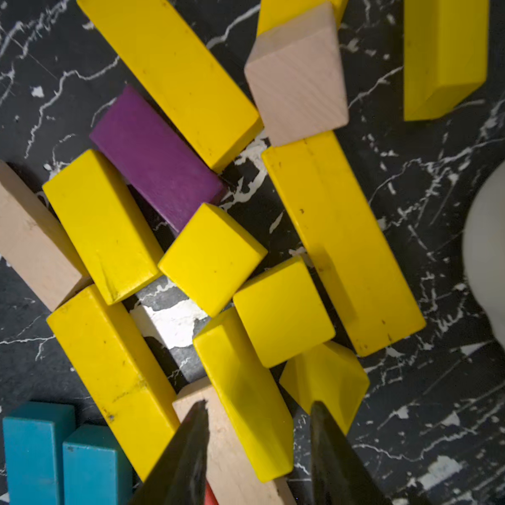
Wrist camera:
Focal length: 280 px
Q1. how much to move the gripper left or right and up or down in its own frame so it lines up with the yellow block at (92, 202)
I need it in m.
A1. left by 0.076 meters; up by 0.051 meters

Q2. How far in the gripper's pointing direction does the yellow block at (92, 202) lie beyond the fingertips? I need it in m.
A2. 0.060 meters

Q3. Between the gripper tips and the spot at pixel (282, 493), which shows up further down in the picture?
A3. the spot at pixel (282, 493)

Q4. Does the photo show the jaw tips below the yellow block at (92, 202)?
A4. yes

